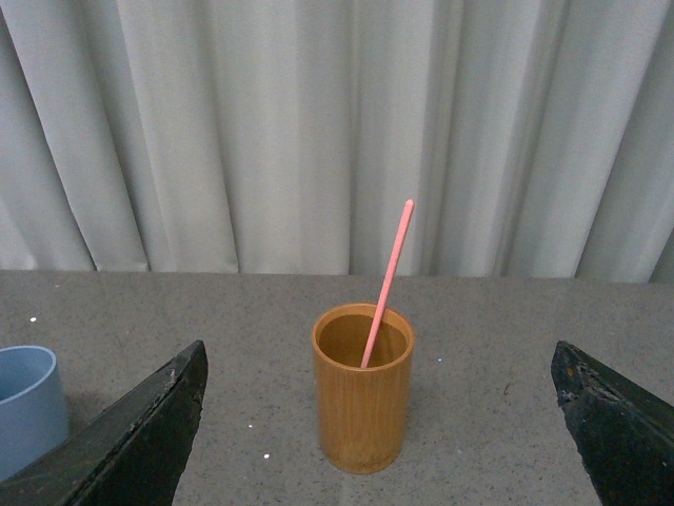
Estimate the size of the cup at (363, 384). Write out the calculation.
Actual size: about 14.7 cm
Edge pixels: (363, 304), (363, 472)
Apparent size = 472 - 304 = 168 px
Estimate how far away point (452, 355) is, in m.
0.496
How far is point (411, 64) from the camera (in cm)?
50.8
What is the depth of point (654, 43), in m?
0.492
